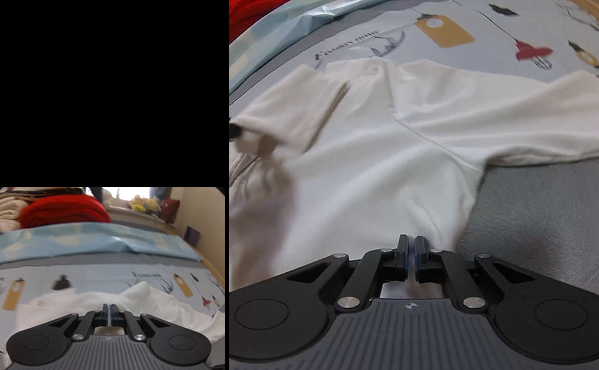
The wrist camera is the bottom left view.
Question: If you measured from the camera, would the printed sheet at x=98, y=275 or the red blanket at x=63, y=211 be closer?
Answer: printed sheet

Question: How far into the scene is the spot at pixel x=93, y=205, counting from the camera, in cm? Number only.
Answer: 46

Question: Camera distance of the spot at pixel x=105, y=320, in cm? Number only.
Answer: 10

Question: Which one is deeper in the image, the spot at pixel x=84, y=243 or the spot at pixel x=47, y=263?
Answer: spot at pixel x=84, y=243

Question: Is the spot at pixel x=77, y=212 in excess of 20 centimeters from the lens? Return a boolean.
Answer: True

Question: 10 centimeters: is the spot at pixel x=91, y=338 farther than that from the camera? Return a boolean.
Answer: False

